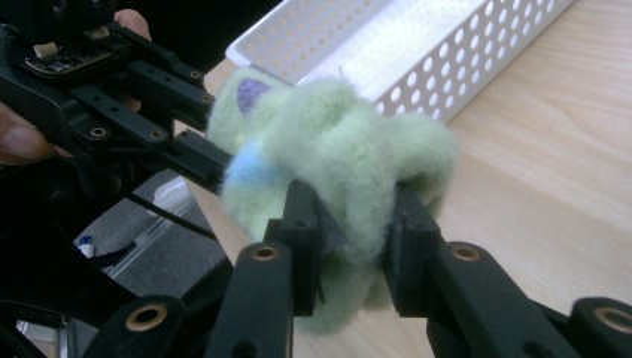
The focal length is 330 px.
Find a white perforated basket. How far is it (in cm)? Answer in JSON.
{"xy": [424, 64], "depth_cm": 20.3}
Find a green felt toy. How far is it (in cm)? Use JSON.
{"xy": [303, 132], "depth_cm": 9.0}
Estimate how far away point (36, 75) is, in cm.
14.5
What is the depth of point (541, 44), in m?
0.267
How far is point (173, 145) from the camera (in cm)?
14.9
